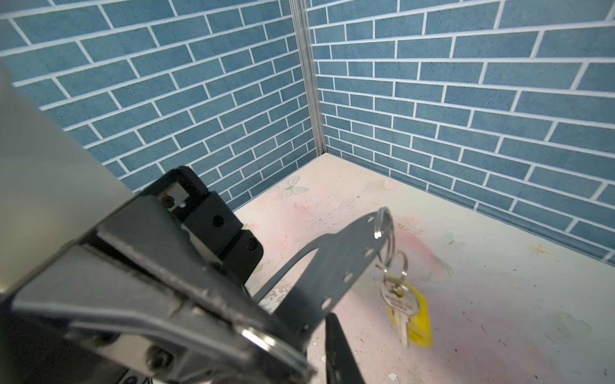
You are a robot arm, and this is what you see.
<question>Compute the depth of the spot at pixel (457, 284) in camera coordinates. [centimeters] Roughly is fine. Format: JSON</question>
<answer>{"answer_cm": 41}</answer>
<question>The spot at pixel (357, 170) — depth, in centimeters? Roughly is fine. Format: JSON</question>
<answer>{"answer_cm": 73}</answer>
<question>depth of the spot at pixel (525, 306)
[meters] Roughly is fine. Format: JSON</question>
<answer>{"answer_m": 0.36}</answer>
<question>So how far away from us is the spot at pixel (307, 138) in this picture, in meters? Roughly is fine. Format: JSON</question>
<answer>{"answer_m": 0.85}</answer>
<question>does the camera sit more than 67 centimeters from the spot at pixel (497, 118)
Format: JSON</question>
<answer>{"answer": false}</answer>
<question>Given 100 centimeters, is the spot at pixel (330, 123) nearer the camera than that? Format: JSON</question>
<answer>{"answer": true}</answer>
